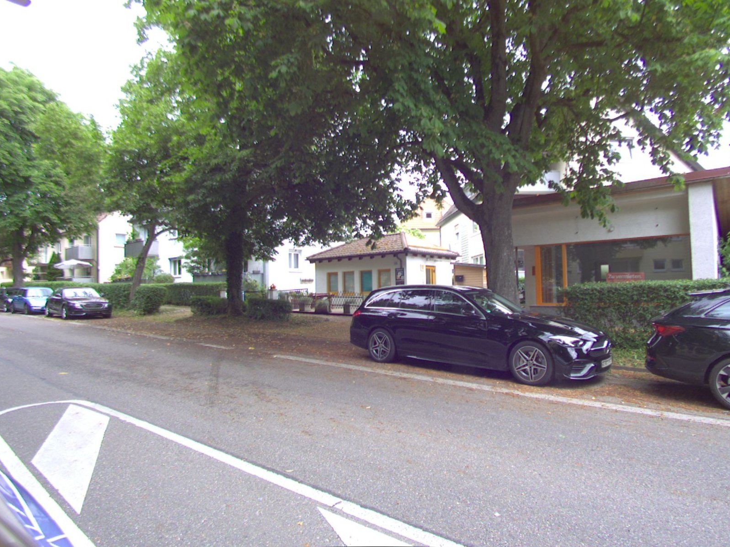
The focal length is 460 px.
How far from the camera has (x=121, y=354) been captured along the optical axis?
9803 millimetres

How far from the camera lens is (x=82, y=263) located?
46022mm

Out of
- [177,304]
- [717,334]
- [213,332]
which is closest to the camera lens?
[717,334]

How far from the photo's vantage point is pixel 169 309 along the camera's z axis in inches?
1046

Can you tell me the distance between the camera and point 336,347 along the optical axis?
35.0 feet

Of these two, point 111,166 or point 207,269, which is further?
point 207,269

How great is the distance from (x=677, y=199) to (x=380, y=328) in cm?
956

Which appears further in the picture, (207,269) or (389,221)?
(207,269)

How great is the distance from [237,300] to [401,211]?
6.87m

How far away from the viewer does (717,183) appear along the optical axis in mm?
11471

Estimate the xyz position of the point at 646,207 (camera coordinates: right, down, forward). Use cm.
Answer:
(800, -183, 1265)

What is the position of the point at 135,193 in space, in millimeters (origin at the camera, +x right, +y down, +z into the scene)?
(-6978, -2352, 14102)

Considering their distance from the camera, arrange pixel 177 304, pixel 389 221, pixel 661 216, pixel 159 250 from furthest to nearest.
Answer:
1. pixel 159 250
2. pixel 177 304
3. pixel 389 221
4. pixel 661 216

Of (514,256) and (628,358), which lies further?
(514,256)

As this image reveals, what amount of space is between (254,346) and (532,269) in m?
10.4

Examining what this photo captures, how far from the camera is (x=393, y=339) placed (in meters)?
8.28

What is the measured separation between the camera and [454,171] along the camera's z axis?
10838 mm

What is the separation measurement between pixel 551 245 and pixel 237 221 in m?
10.2

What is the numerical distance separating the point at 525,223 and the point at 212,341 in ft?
33.7

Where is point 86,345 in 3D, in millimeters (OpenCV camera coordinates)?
(-6819, 1720, 11430)

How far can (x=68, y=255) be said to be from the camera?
148ft

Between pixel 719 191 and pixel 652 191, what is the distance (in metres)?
1.71

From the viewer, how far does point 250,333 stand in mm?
14056
